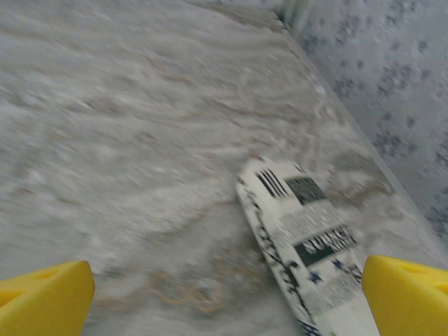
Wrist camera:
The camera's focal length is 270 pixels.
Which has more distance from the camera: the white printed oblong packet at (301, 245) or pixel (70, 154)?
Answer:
Pixel (70, 154).
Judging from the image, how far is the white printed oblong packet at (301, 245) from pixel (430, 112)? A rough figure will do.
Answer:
About 26 cm.
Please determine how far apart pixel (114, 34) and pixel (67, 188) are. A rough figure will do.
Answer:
About 21 cm.
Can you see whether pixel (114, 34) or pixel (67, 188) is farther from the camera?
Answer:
Pixel (114, 34).
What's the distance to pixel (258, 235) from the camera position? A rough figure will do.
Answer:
About 19 cm.
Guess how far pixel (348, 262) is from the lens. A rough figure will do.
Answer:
About 17 cm.
